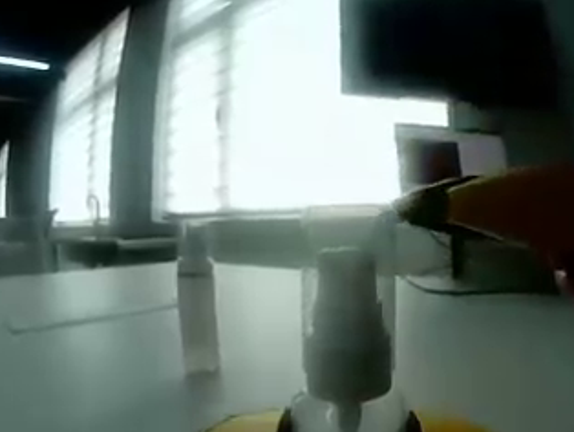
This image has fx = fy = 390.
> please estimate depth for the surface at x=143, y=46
It's roughly 95 inches from the lens.
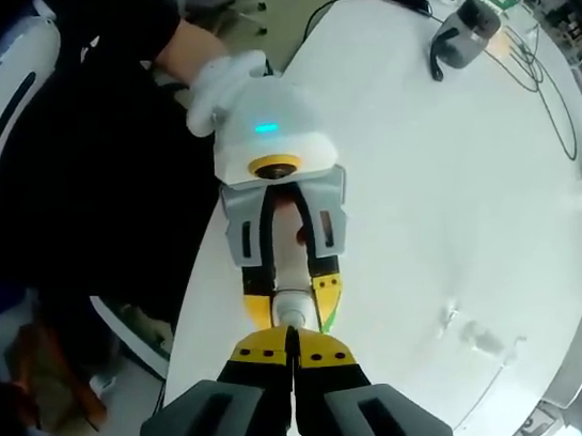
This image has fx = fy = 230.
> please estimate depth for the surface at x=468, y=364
It's roughly 9 inches from the lens.
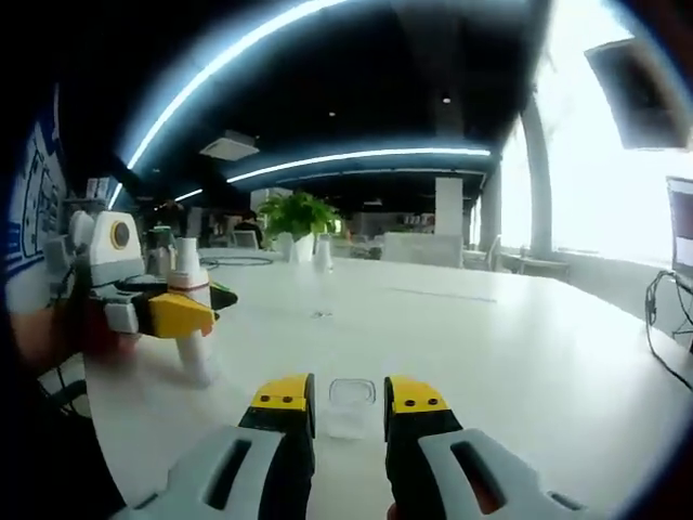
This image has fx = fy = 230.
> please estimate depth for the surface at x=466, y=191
It's roughly 188 inches from the lens.
